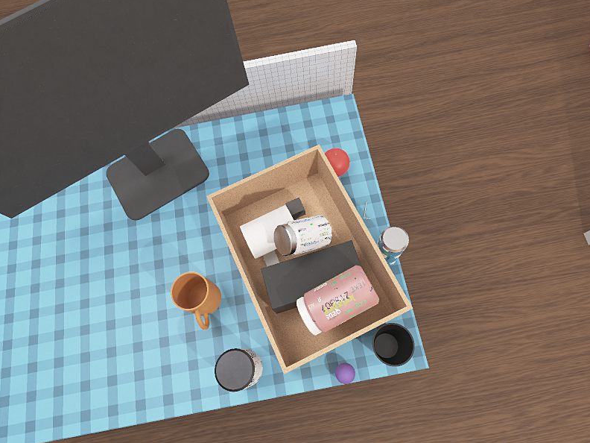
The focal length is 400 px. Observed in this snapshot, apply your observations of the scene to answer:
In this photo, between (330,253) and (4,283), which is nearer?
(330,253)

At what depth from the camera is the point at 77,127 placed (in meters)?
0.727

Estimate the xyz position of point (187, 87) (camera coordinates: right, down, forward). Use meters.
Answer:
(-0.215, -0.267, 0.796)

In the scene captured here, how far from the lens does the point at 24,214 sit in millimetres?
971

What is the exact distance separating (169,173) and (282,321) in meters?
0.449

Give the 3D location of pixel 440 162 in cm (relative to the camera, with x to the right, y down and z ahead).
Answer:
(59.3, -23.8, 162.1)

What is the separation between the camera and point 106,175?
3.215 ft

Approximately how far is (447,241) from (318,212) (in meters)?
0.799

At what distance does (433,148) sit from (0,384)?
157.7cm

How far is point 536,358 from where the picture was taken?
136.6 centimetres

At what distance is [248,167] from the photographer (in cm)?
97.4

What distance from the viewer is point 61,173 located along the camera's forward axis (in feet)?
2.614

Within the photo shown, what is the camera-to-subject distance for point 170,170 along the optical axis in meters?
0.973

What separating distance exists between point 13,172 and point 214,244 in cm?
40.4

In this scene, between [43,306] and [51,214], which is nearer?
[43,306]

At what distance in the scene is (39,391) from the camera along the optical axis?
83.7 centimetres

